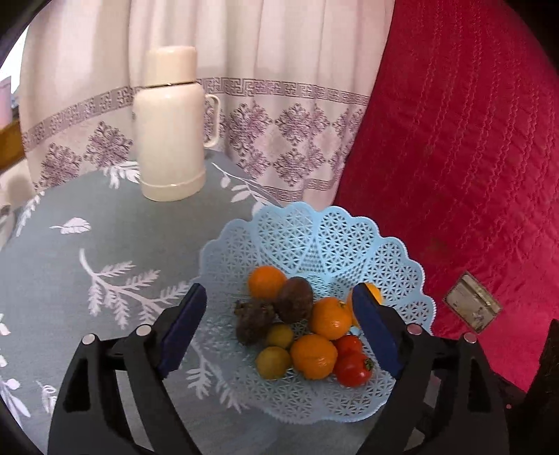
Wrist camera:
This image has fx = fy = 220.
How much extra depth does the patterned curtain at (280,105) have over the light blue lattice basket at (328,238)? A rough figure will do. The extra depth of the patterned curtain at (280,105) over the light blue lattice basket at (328,238) is 37 cm.
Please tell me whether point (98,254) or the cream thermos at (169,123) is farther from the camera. Of point (98,254) and the cream thermos at (169,123), the more distant from the viewpoint is the cream thermos at (169,123).
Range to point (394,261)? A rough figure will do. The photo places point (394,261) at a depth of 21 cm.
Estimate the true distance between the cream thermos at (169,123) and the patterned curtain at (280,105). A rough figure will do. Measured in 3D, the distance from the cream thermos at (169,123) to the patterned curtain at (280,105) is 47 cm.
